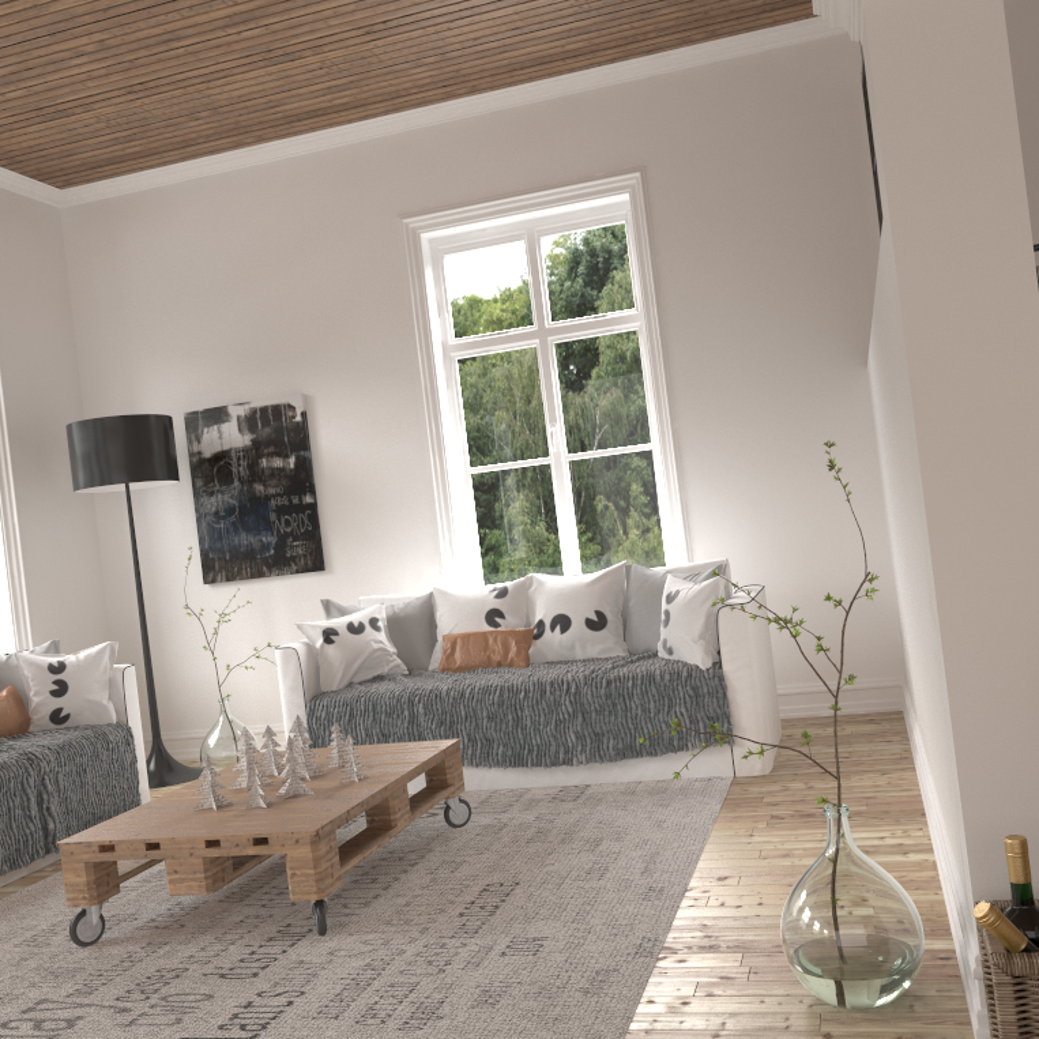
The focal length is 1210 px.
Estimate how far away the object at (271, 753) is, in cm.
394.6
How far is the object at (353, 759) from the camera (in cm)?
368.5
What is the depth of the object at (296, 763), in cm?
357.5
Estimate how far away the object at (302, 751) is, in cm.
382.1
